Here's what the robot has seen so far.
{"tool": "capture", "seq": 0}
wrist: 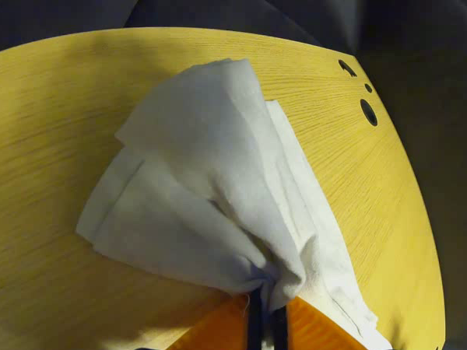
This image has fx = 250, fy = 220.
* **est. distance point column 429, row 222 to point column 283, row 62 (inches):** 20.4
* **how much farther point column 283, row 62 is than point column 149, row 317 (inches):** 5.6
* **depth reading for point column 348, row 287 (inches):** 7.2
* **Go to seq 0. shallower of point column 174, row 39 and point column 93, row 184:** point column 93, row 184
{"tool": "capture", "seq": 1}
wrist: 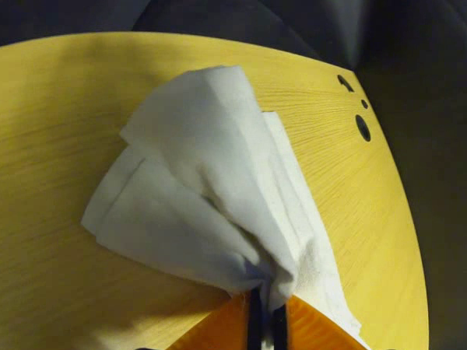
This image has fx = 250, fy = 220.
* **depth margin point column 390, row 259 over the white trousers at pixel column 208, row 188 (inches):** 8.0
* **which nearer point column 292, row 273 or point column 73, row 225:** point column 73, row 225
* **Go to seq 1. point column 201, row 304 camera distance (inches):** 5.0
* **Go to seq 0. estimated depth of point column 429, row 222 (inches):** 17.2
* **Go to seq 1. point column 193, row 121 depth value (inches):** 4.7
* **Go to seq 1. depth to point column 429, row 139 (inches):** 14.7
